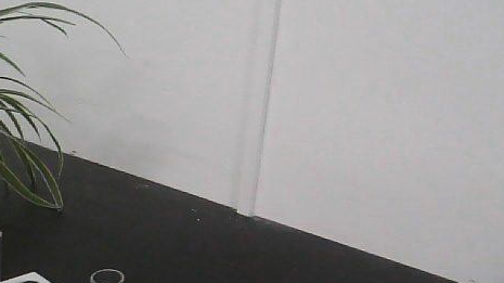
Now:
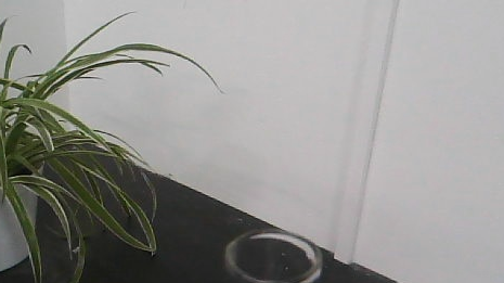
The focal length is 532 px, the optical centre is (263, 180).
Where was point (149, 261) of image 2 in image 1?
[53, 218]
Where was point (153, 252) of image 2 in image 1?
[59, 208]
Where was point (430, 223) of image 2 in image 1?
[319, 170]
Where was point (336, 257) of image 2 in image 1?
[238, 211]
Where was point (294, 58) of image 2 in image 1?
[194, 27]
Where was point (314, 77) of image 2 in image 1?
[213, 44]
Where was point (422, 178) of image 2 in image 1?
[310, 129]
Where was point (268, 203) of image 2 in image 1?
[173, 169]
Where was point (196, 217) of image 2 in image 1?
[102, 184]
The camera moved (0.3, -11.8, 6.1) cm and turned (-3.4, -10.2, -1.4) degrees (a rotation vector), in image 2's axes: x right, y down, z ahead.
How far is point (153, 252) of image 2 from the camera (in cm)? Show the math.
In image 1: (59, 208)
Lens distortion: small
Without the rotation = (59, 208) rotated by (3.4, 10.2, 1.4) degrees = (162, 172)
Shift in y = 172 - 252 = -80 px
Pixels from centre = 172 - 180 = -8 px
Depth = (focal length * move down - pixels from centre * move ahead) / shift = (532 * (-11.8) - (-8) * 6.1) / (-80) = (-6277.6 - (-48.8)) / (-80) = -6228.8 / (-80) = 77.9 cm
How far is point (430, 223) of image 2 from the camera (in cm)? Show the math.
In image 1: (319, 170)
Lens distortion: small
Without the rotation = (319, 170) rotated by (3.4, 10.2, 1.4) degrees = (419, 140)
Shift in y = 140 - 223 = -83 px
Pixels from centre = 140 - 180 = -40 px
Depth = (focal length * move down - pixels from centre * move ahead) / shift = (532 * (-11.8) - (-40) * 6.1) / (-83) = (-6277.6 - (-244)) / (-83) = -6033.6 / (-83) = 72.7 cm
